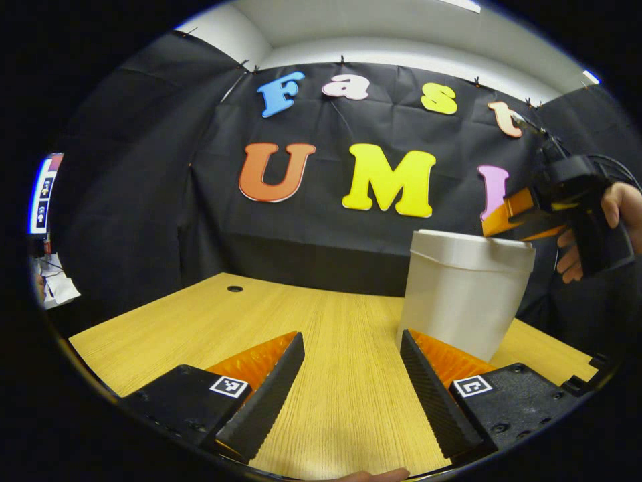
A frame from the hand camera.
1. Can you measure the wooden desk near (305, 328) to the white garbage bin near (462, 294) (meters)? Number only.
0.331
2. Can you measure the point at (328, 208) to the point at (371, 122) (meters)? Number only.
0.448
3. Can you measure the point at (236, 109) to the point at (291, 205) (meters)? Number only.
0.617
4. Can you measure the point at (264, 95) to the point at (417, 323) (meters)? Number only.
1.128
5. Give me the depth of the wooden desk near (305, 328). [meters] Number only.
0.432
